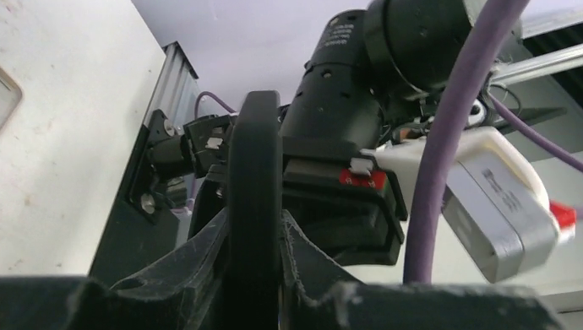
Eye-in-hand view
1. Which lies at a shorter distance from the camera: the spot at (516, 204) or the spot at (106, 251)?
The spot at (516, 204)
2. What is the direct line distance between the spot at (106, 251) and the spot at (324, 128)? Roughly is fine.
Roughly 34 centimeters
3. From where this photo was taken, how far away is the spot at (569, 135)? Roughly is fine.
Roughly 280 centimeters
